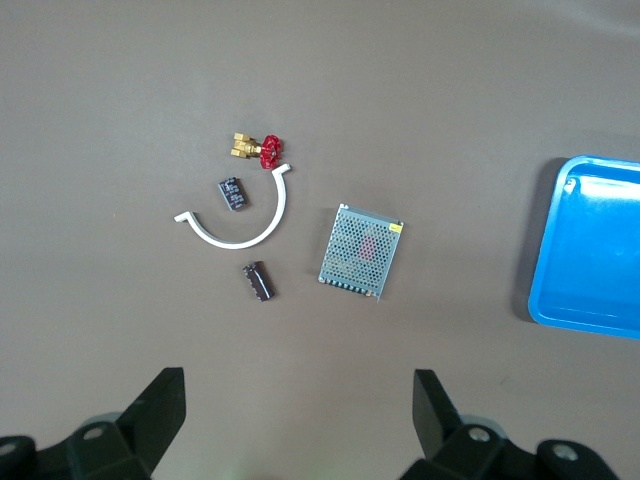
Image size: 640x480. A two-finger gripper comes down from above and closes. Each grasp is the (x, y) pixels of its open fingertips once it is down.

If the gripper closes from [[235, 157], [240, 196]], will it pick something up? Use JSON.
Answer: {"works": false, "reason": "finger_hits_object"}

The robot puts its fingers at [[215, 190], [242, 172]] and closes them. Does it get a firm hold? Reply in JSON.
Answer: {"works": true}

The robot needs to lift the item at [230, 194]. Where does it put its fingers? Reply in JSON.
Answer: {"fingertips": [[222, 200], [248, 187]]}

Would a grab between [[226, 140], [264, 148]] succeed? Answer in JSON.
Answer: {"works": false, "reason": "finger_hits_object"}

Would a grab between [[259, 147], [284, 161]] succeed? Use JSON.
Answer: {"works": true}

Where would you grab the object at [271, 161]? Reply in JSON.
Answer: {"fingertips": [[258, 149], [285, 156]]}

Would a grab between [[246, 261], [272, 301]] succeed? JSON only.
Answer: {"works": true}

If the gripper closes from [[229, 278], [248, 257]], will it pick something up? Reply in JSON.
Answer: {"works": false, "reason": "slips"}

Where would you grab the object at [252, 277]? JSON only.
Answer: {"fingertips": [[248, 286], [271, 274]]}

